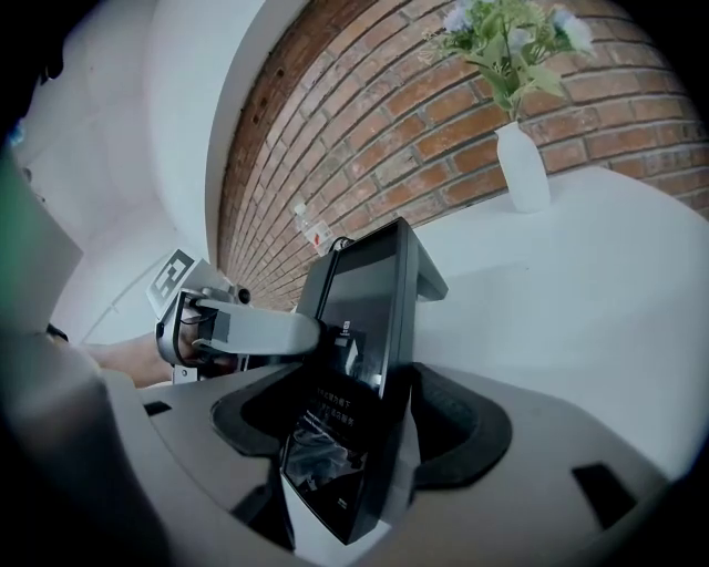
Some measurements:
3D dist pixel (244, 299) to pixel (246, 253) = 47.8 in
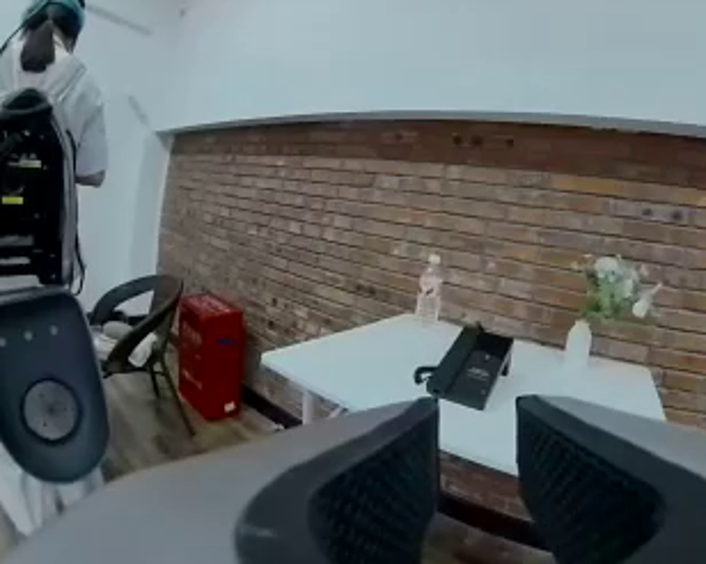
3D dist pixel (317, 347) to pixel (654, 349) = 36.0 in
